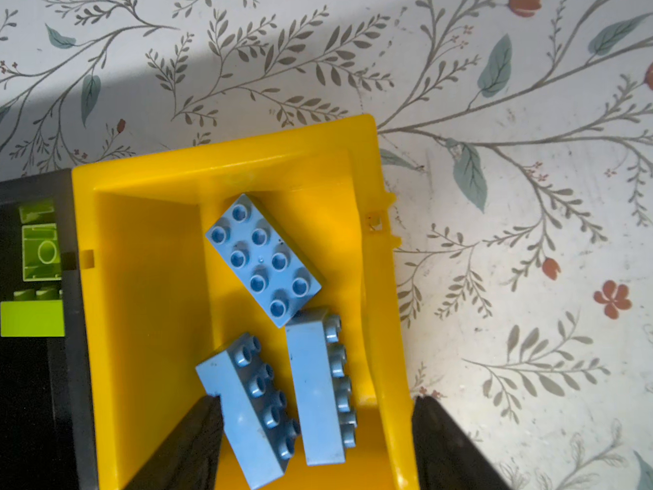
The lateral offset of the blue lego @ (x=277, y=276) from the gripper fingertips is 2.4 cm to the left.
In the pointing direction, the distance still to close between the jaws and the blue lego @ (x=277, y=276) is 8.2 cm.
